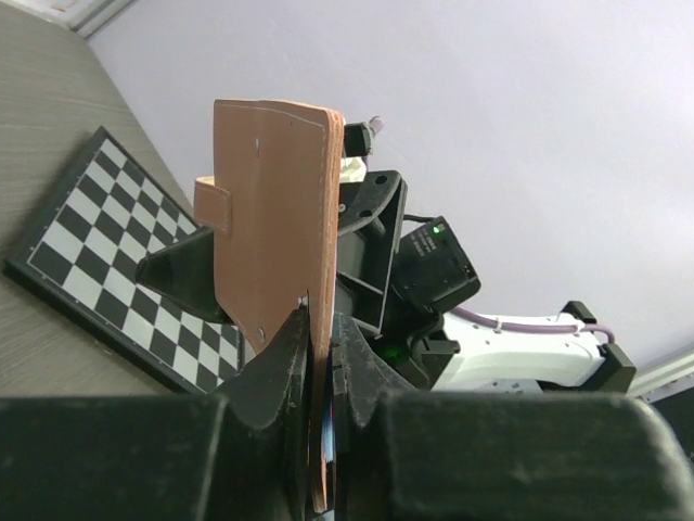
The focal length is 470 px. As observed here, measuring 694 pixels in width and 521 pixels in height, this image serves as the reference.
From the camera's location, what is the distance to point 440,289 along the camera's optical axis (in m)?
0.35

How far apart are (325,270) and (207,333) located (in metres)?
0.51

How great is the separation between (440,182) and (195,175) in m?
0.42

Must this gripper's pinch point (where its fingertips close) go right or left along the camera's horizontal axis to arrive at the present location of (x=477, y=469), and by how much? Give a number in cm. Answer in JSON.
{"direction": "right", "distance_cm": 1.9}

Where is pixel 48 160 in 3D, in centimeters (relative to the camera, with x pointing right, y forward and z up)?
(-34.1, 51.5, 11.5)

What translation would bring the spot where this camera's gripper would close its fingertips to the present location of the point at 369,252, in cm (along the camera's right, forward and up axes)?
(2.2, 12.2, 2.3)

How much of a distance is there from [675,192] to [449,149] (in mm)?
368

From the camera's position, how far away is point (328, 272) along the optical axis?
0.395 ft

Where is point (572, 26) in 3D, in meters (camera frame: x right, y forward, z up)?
(0.347, 0.735, 0.362)

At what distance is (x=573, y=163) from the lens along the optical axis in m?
0.77

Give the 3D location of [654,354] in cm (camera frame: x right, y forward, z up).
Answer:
(53.0, 82.5, -16.2)

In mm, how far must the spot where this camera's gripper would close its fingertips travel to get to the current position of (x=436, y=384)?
300

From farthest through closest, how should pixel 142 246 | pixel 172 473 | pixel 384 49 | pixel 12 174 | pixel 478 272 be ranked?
pixel 478 272 > pixel 384 49 > pixel 142 246 > pixel 12 174 > pixel 172 473

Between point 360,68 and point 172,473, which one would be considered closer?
point 172,473

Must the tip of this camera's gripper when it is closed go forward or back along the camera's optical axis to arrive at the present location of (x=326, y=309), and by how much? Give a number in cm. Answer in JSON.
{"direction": "back", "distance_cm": 2.8}

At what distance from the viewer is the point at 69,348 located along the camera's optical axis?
16.11 inches

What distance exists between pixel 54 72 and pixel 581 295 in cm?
88.6

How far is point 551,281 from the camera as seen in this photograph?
0.81m

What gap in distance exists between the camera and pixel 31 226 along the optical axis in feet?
1.36

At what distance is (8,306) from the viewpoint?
0.37m

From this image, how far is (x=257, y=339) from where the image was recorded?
186mm

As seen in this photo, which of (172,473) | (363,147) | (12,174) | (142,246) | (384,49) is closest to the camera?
(172,473)

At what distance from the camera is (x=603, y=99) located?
0.75m

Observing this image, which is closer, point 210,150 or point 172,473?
point 172,473

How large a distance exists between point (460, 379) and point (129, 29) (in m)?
0.77

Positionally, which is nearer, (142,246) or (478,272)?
(142,246)

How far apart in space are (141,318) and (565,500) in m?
0.52
